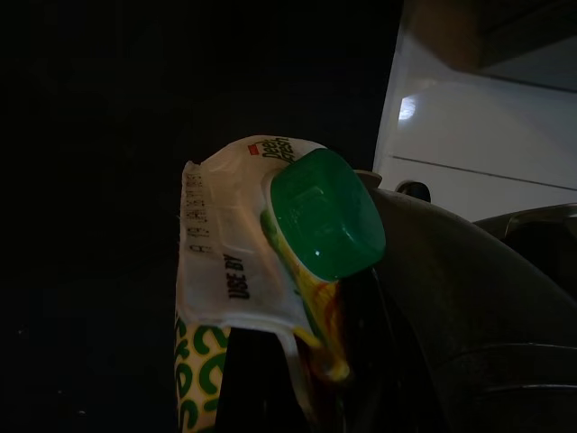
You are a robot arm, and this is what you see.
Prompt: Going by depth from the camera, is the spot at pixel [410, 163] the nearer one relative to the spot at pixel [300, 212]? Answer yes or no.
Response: No

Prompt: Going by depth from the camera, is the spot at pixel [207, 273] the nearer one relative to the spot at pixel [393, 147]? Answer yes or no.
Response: Yes

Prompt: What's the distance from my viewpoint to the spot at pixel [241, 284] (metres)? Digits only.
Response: 0.067

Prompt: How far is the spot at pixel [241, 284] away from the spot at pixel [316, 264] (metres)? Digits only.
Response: 0.015

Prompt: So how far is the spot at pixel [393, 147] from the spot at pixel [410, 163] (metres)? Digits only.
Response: 0.038

